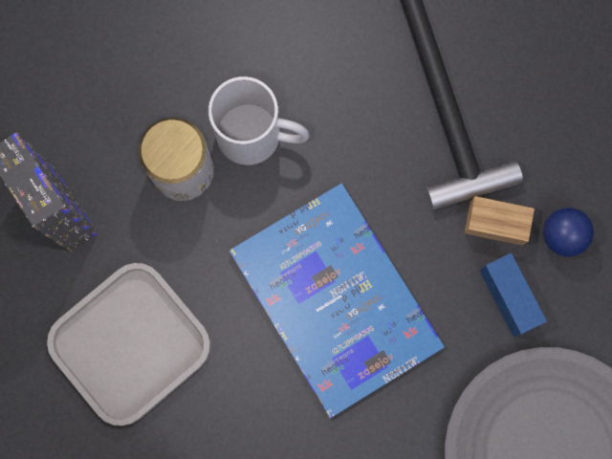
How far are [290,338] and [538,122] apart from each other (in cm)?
39.4

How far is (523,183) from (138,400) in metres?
0.517

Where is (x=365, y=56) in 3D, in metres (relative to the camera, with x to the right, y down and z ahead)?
(0.072, -0.208, 1.306)

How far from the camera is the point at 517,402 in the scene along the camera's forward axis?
1.237 metres

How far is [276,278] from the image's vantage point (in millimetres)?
1246

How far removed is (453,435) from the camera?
1.216 m

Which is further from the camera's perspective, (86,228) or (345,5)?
(345,5)

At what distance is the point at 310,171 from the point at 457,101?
19.6cm

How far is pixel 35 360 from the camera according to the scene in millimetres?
1247

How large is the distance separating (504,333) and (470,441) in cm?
13.1

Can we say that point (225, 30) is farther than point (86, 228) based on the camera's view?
Yes

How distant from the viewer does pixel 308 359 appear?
4.039 feet

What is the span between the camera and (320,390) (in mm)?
1226

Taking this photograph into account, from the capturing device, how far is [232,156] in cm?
125.5

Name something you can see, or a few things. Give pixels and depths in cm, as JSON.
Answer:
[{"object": "hammer", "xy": [452, 123], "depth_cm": 126.7}, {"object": "box", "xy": [43, 194], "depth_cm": 109.6}]

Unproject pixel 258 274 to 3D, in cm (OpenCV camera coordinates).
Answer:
(-5.5, 5.2, 124.6)

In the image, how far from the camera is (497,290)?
47.99 inches
